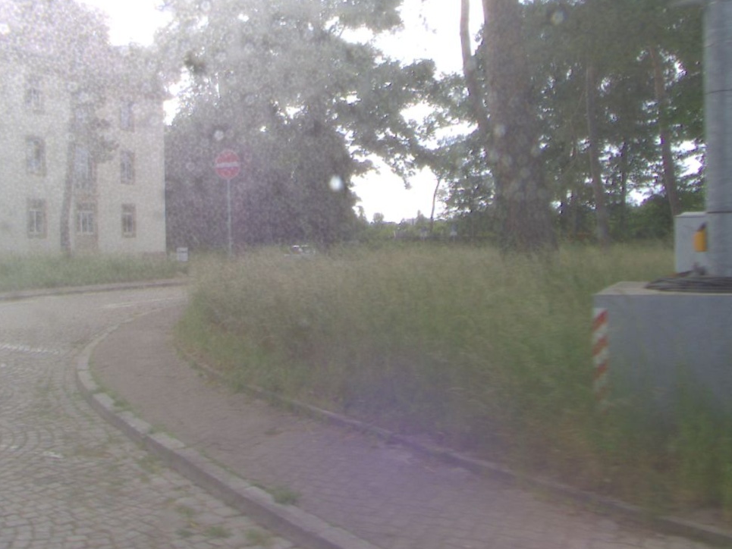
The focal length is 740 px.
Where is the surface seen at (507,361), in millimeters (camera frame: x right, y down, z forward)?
(890, 535, 4946)

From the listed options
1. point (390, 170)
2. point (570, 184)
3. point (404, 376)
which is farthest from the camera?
point (570, 184)

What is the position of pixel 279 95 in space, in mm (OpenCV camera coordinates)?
(-2342, -4628, 19820)

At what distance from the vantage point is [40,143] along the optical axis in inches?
1657

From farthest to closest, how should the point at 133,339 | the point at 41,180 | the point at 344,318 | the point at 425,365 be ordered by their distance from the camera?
the point at 41,180 → the point at 133,339 → the point at 344,318 → the point at 425,365

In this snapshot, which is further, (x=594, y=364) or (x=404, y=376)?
(x=404, y=376)

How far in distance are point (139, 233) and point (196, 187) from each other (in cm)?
2789

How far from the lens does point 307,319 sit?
7547mm

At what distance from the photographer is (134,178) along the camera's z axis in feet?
164

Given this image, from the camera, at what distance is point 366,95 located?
697 inches

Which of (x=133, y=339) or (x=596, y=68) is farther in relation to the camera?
(x=133, y=339)

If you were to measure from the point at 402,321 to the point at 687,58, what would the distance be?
4.18 meters

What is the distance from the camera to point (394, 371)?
6.46m

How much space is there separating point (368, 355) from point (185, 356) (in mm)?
3636

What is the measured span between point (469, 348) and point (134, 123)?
4795 cm

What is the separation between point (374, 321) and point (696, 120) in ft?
38.5

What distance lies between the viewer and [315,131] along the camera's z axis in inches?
793

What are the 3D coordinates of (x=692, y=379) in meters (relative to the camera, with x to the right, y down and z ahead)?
(1.78, 0.55, 4.37)

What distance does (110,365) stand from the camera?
9232mm

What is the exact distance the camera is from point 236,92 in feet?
55.2

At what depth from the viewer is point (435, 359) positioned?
19.6 ft

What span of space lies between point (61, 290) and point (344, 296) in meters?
18.5

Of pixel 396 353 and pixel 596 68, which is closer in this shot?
pixel 396 353
